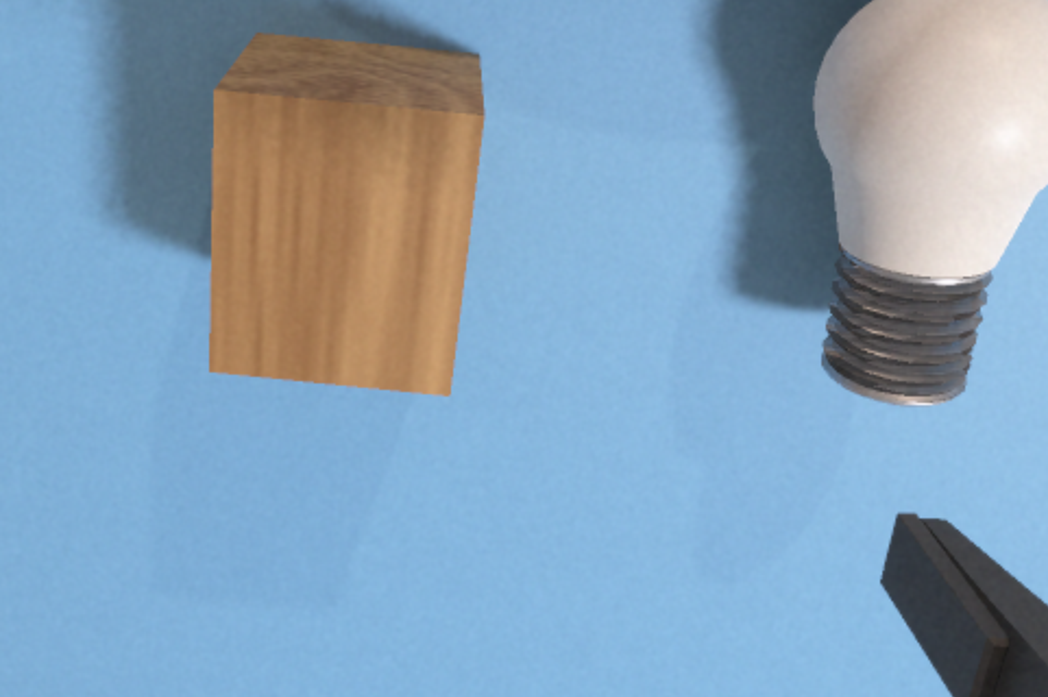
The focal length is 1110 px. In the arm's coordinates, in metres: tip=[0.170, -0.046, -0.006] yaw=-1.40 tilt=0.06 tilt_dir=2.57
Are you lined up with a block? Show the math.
Block: at (343, 212)
Going straight down, the gripper lands at: (404, 245)
Offset right in the picture: about -0.010 m
Offset up in the picture: about 0.005 m
Picture right, in the arm's axes = (cos(yaw), sin(yaw)) = (cos(-1.40), sin(-1.40)) = (0.170, -0.985)
Picture up, in the arm's axes = (-sin(yaw), cos(yaw)) = (0.985, 0.170)
Move = offset right * picture right + offset up * picture up = -0.010 * (0.170, -0.985) + 0.005 * (0.985, 0.170) = (0.003, 0.011) m
Target = tip + move = (0.170, -0.046) + (0.003, 0.011) = (0.173, -0.035) m
Length of the move = sqrt(0.003^2 + 0.011^2) = 0.011 m
Lined up (within 0.02 m)? 0.011 < 0.02, so yes
